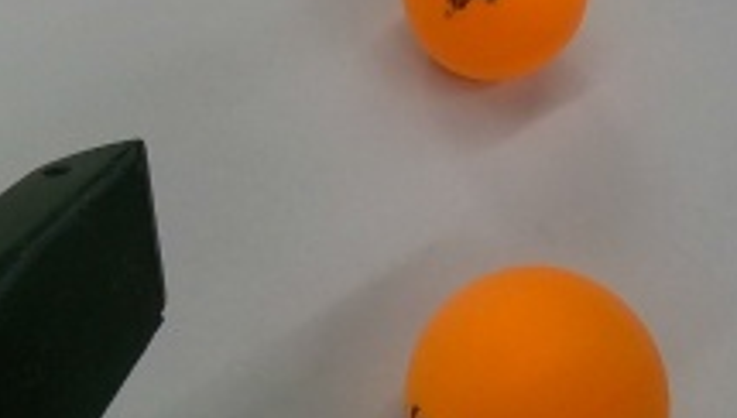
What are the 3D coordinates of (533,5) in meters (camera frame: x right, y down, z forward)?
(0.032, -0.040, 0.141)

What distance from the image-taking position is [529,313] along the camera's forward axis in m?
0.107

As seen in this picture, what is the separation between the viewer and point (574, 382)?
0.336 ft

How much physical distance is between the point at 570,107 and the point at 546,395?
0.086 m

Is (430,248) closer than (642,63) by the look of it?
Yes

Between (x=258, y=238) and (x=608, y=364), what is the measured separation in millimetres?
73

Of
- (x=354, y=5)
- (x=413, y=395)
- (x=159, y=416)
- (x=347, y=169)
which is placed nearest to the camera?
(x=413, y=395)

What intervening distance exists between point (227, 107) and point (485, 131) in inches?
2.21

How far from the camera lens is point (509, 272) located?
11.5cm

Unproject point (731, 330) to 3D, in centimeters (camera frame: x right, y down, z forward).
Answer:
(7.3, 2.5, 14.5)

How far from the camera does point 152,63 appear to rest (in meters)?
0.167

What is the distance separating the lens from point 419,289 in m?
0.145

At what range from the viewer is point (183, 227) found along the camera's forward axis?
14.9cm

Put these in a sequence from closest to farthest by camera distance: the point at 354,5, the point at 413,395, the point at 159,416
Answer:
the point at 413,395, the point at 159,416, the point at 354,5

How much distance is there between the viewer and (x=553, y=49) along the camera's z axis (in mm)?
152

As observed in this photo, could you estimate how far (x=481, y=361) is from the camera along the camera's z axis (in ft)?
0.343

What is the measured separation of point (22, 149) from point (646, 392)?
12.5 centimetres

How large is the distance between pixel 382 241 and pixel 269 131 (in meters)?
0.035

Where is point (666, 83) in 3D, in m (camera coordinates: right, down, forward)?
(0.073, -0.030, 0.174)

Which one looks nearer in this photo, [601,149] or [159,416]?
[159,416]

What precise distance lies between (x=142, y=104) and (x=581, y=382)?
107 mm

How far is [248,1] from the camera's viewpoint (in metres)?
0.177
